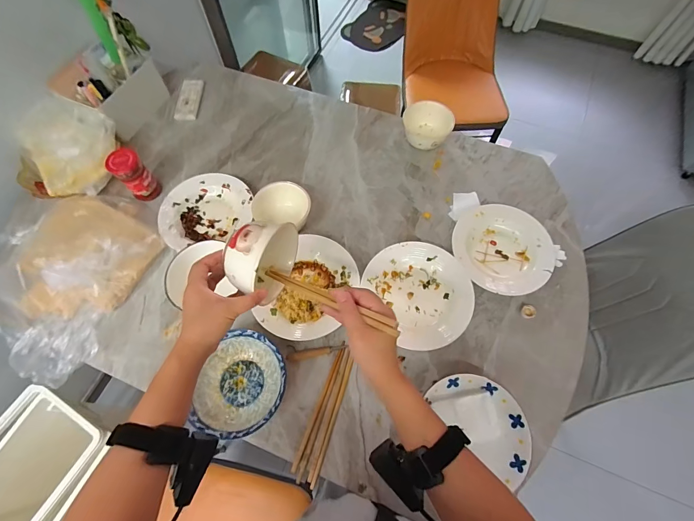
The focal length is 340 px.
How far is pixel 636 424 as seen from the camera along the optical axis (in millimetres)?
1429

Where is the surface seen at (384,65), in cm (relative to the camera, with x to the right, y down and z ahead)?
(23.4, -121.1, 208.4)

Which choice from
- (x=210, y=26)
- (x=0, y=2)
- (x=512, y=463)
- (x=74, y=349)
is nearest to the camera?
(x=512, y=463)

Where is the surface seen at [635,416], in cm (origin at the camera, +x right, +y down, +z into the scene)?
(123.6, 66.9, 143.9)

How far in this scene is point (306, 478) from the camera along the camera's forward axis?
0.571 m

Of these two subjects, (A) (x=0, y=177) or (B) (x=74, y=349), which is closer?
(B) (x=74, y=349)

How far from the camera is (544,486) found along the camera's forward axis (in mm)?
1704

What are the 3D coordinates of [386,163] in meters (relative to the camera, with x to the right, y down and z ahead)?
(0.098, -0.243, 0.844)

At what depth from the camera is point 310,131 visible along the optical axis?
34.86 inches

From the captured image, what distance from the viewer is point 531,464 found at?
565mm

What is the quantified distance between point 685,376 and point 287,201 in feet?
3.346

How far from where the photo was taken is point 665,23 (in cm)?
171.6

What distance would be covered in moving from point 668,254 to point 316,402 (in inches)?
35.21

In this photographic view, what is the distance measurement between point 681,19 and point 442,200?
6.498ft

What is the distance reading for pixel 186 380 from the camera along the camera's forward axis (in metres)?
0.387

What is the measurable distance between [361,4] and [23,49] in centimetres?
203.9

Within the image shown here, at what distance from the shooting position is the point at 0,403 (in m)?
0.962

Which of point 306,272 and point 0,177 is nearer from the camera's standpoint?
point 306,272

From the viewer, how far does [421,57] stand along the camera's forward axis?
144.4 cm

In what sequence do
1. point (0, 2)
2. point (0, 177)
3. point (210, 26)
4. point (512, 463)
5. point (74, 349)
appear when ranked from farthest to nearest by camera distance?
point (210, 26) > point (0, 177) > point (0, 2) > point (74, 349) > point (512, 463)

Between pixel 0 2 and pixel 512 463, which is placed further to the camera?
pixel 0 2

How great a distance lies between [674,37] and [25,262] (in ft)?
9.183

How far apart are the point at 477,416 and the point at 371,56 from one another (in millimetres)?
2157
